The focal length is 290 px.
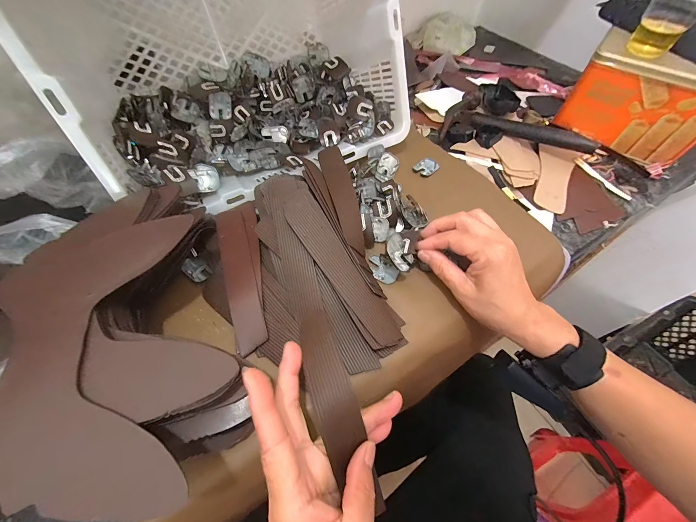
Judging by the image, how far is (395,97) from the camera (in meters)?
0.424

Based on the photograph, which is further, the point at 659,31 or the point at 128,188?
the point at 659,31

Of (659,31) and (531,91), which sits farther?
(531,91)

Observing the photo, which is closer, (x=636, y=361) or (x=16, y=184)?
(x=16, y=184)

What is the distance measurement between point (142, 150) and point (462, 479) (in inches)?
26.18

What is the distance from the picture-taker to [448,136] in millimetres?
510

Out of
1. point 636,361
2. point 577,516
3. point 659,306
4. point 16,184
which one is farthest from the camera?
point 636,361

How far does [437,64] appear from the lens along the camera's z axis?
57.7 centimetres

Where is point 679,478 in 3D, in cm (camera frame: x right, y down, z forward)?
(26.4, 17.3, 23.4)

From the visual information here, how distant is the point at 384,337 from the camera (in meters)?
0.284

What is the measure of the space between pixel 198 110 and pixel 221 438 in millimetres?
414

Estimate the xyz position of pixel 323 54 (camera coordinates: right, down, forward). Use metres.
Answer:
(-0.041, -0.342, 0.487)

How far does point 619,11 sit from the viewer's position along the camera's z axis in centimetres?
44.9

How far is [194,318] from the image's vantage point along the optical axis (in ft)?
1.021

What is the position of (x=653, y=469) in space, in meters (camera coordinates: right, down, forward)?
(0.256, 0.175, 0.246)

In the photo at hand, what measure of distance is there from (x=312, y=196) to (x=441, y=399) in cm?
45.5

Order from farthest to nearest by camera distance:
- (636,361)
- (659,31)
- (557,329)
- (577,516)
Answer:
1. (636,361)
2. (577,516)
3. (659,31)
4. (557,329)

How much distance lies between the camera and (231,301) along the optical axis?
0.305 m

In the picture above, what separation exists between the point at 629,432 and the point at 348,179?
1.202 ft

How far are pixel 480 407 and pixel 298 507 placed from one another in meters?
0.454

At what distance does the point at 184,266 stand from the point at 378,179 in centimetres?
26.6

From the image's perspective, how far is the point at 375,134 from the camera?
1.447ft

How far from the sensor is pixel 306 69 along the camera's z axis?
47.5cm
